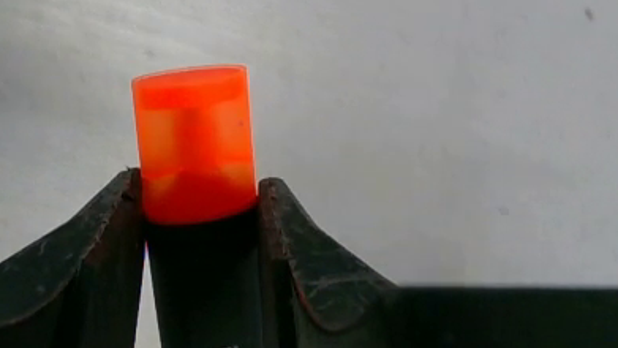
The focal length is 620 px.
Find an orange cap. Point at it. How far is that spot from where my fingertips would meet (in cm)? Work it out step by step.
Where the fingertips would meet: pixel (202, 189), depth ~ 14.9 cm
Orange cap: pixel (193, 113), depth ~ 13.1 cm
Ahead = object depth - fingertip depth = 13.1 - 14.9 = -1.8 cm
Right of the fingertips ~ -0.1 cm
Down from the fingertips ~ -1.8 cm
Distance = sqrt(ahead**2 + right**2 + down**2) = sqrt((-1.8)**2 + (-0.1)**2 + (-1.8)**2) = 2.5 cm
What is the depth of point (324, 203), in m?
0.349
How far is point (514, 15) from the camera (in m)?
0.374
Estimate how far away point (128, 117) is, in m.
0.300
